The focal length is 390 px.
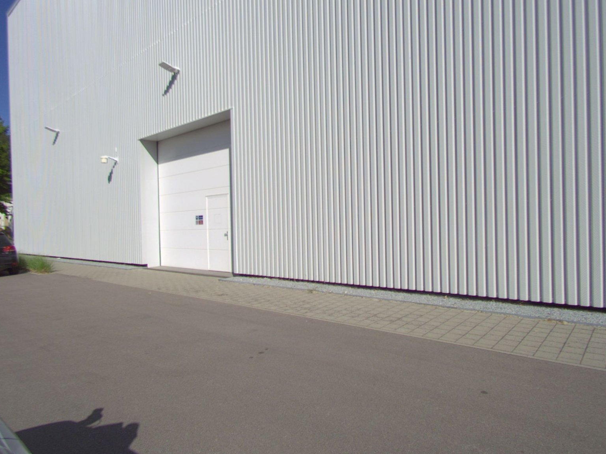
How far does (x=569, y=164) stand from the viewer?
5.47 metres

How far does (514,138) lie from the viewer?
586cm

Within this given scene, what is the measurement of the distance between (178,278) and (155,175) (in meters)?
4.61

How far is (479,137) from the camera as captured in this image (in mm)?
6227

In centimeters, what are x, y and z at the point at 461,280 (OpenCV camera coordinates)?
(261, 85, 648)

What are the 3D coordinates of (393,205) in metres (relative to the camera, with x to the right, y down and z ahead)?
(1.66, -0.39, 7.23)

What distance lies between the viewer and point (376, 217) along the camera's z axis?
7437 millimetres

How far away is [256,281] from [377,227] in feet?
11.2

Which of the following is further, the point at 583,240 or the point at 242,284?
the point at 242,284

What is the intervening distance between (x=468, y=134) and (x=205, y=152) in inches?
321

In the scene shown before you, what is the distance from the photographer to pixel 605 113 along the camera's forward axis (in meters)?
5.18

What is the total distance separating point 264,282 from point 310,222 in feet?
6.00

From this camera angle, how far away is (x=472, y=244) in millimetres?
6326

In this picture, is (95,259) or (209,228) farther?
(95,259)

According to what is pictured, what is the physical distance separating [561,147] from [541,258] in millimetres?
1553

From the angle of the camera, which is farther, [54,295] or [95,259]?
[95,259]

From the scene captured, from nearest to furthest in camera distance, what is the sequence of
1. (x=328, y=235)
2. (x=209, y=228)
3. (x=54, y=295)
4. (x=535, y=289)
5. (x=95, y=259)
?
(x=535, y=289) → (x=328, y=235) → (x=54, y=295) → (x=209, y=228) → (x=95, y=259)

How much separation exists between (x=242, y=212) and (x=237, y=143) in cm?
173

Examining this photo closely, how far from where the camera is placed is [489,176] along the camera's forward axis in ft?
20.3

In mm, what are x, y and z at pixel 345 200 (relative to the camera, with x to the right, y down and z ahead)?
(857, -513, 7952)

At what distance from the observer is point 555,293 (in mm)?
5574

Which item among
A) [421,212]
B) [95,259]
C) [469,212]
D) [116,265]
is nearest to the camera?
[469,212]

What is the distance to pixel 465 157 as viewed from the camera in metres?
6.34
